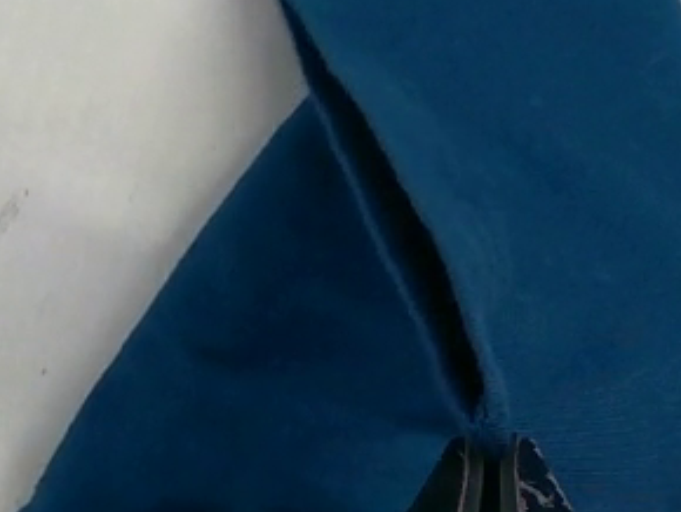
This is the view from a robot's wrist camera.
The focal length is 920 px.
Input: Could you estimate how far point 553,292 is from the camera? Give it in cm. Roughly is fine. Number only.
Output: 20
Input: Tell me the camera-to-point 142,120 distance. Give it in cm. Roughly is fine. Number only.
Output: 21
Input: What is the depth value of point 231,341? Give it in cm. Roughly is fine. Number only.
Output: 20
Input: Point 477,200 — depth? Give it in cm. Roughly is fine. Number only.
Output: 20
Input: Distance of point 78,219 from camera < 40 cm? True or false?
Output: true
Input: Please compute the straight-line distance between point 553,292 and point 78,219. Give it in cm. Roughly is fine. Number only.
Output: 10
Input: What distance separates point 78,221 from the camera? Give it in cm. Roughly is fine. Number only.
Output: 21
